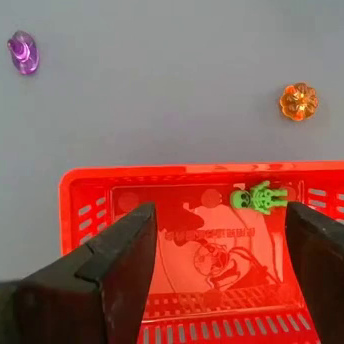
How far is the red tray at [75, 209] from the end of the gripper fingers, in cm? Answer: 7.2 cm
